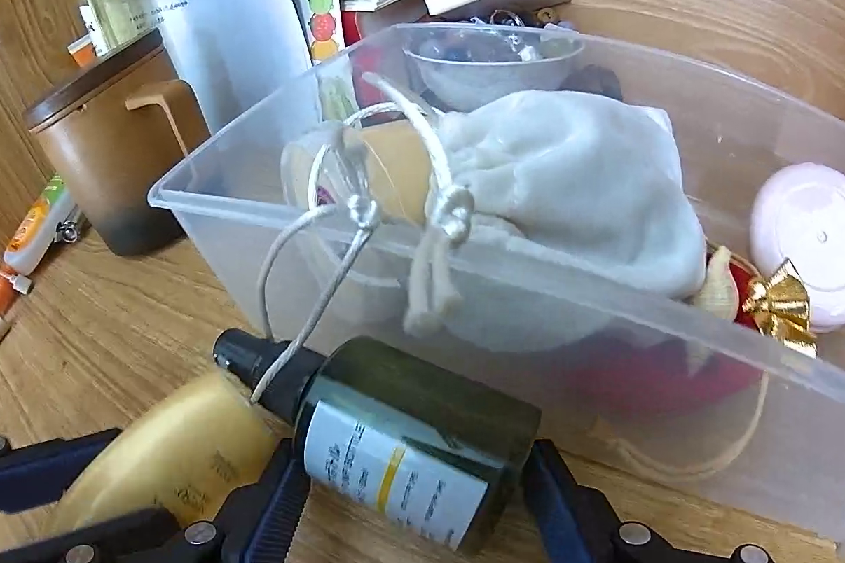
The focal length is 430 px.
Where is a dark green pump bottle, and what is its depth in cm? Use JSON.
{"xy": [409, 438], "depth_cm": 9.0}
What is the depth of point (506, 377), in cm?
10.2
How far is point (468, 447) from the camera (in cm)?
8.8
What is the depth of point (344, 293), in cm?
10.5
